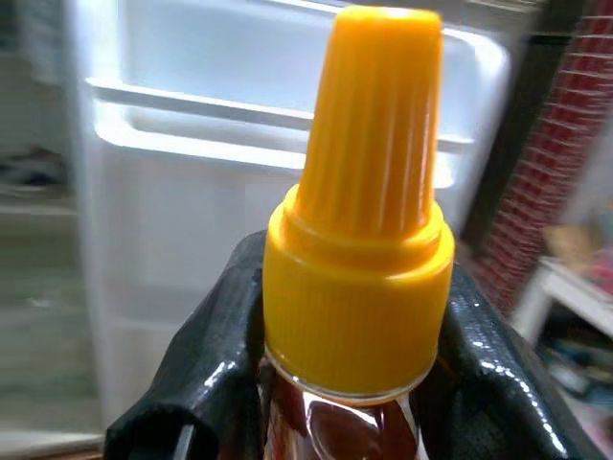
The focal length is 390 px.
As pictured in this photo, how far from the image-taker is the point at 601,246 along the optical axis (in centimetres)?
87.8

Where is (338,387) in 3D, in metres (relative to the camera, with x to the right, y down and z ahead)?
(0.005, 0.026, 0.061)

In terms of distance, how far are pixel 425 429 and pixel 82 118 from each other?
0.367 m

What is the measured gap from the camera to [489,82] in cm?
35.1

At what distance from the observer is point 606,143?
0.858m

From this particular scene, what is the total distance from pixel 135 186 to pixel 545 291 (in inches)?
37.44

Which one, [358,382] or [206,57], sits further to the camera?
[206,57]

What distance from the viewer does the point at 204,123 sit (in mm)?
355

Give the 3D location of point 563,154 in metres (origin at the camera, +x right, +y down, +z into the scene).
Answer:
(0.577, -0.157, 0.861)

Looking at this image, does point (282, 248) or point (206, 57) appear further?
point (206, 57)

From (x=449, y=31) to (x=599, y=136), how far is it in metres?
0.694

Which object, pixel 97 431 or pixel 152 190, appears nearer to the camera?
pixel 152 190

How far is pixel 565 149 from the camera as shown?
85.8 cm

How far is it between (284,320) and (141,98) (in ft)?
1.088

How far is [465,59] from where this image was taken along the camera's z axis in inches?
14.75

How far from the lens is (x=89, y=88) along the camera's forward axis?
32.3cm

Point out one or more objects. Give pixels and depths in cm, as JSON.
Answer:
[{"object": "yellow ribbed cap", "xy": [364, 192], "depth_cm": 5.5}]

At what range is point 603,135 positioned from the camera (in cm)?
85.4
